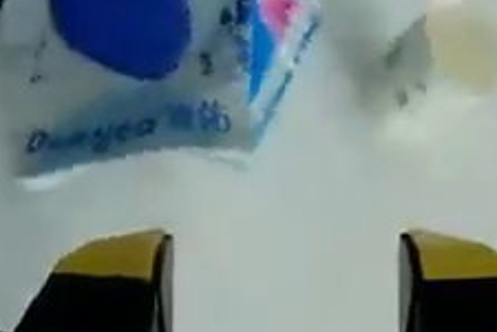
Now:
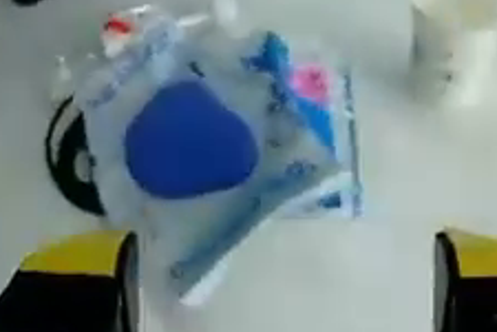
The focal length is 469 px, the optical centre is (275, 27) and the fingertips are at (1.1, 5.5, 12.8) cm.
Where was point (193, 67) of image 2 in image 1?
out of view
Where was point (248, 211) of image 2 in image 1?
[138, 129]
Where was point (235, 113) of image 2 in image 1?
out of view
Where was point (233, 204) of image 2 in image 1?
[128, 103]
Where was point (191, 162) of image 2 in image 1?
[113, 23]
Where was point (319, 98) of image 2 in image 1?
[275, 30]
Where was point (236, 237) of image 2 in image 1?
[112, 149]
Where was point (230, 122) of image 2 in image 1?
[177, 4]
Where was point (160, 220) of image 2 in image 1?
[51, 63]
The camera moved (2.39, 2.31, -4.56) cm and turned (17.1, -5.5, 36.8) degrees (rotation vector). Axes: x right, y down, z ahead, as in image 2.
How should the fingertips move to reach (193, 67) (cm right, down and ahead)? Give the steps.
In image 1: out of view, so can't triangulate
Estimated depth ≈ 33.5 cm
Right of the camera = (x − centre x) × depth ÷ focal length = (193 − 275) × 33.5 ÷ 469 = -5.9 cm
Down from the camera = (y − centre y) × depth ÷ focal length = (67 − 27) × 33.5 ÷ 469 = 2.9 cm
From the fingertips = (right, down, depth) − fingertips = (-5.9, 2.9, 33.5) − (1.1, 5.5, 12.8) = (-7.0, -2.6, 20.7) cm
Between the fingers? no
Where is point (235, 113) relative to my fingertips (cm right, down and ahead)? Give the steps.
In image 1: out of view, so can't triangulate
Estimated depth ≈ 29.0 cm
Right of the camera = (x − centre x) × depth ÷ focal length = (235 − 275) × 29.0 ÷ 469 = -2.5 cm
Down from the camera = (y − centre y) × depth ÷ focal length = (113 − 27) × 29.0 ÷ 469 = 5.3 cm
From the fingertips = (right, down, depth) − fingertips = (-2.5, 5.3, 29.0) − (1.1, 5.5, 12.8) = (-3.6, -0.2, 16.2) cm
Between the fingers? no
